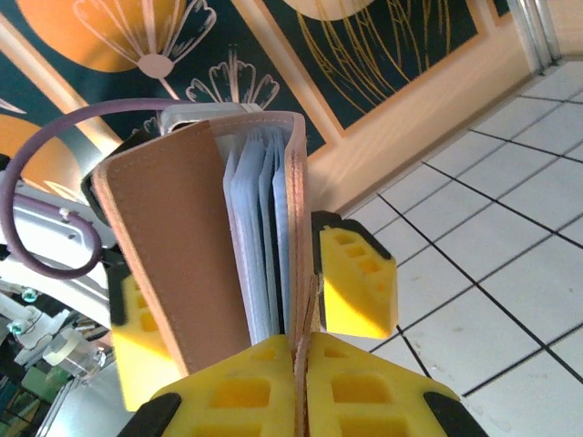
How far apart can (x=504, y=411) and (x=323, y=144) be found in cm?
53.5

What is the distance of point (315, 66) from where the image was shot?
0.66 meters

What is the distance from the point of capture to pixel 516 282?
0.37 metres

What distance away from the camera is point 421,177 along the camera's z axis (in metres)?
0.63

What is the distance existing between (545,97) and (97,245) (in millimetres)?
681

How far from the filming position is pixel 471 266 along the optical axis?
1.389 ft

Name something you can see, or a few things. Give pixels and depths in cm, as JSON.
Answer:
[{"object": "card holder", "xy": [174, 256], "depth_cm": 11.7}]

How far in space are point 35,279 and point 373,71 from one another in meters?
0.62

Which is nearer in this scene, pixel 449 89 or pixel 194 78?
pixel 194 78

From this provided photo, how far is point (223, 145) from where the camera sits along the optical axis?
0.442 ft

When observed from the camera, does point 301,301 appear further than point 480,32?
No

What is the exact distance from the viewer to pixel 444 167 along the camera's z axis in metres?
0.61

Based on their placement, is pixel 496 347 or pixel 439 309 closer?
pixel 496 347

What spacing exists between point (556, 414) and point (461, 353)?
0.291 feet

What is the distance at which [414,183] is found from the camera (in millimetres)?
629

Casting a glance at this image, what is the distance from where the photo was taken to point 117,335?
0.13 m

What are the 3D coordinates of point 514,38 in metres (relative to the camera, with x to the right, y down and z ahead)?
(0.431, -0.355, 0.688)

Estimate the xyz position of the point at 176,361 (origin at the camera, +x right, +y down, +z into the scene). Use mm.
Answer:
(-36, 44, 113)
